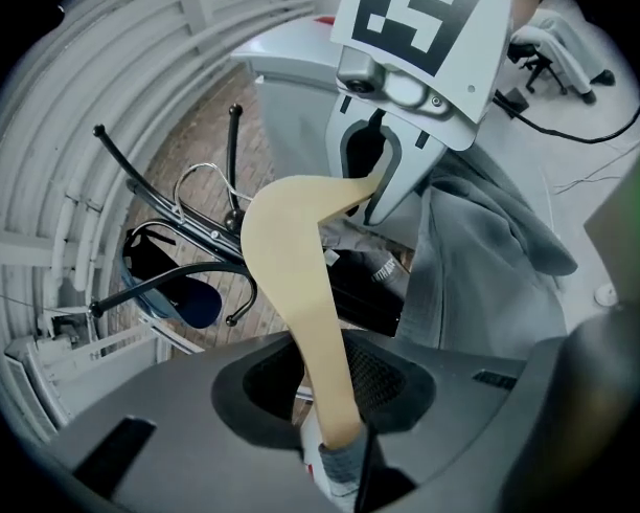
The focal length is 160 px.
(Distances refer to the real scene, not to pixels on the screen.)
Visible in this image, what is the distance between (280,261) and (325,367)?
65 mm

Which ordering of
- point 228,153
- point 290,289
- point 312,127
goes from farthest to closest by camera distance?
point 312,127
point 228,153
point 290,289

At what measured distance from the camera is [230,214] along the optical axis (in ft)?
0.690

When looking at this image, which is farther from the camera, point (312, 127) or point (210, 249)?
point (312, 127)

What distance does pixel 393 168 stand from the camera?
4.20 inches

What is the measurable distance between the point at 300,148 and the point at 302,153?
0.017m

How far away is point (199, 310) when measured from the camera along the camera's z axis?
0.217m

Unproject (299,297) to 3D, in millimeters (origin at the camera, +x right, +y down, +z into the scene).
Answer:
(-11, 22, 82)

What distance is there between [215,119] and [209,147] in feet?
0.823

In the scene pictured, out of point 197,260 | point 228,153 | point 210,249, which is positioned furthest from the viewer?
point 197,260

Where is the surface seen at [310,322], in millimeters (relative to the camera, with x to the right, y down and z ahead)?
(-5, 36, 81)

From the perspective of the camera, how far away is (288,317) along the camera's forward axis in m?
0.080

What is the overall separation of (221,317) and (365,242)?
753mm

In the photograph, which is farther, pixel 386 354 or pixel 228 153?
pixel 228 153

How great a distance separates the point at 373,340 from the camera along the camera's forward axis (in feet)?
0.252

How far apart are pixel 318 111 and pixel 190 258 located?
820mm

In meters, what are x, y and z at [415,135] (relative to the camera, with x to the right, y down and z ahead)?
(0.067, -0.084, 0.083)

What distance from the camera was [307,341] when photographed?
7.9cm

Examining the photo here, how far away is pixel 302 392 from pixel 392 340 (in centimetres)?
78.5

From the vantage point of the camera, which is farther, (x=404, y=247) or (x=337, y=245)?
(x=404, y=247)

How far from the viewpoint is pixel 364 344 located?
75 millimetres

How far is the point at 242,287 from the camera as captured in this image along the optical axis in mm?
682

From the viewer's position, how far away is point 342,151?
0.408 feet
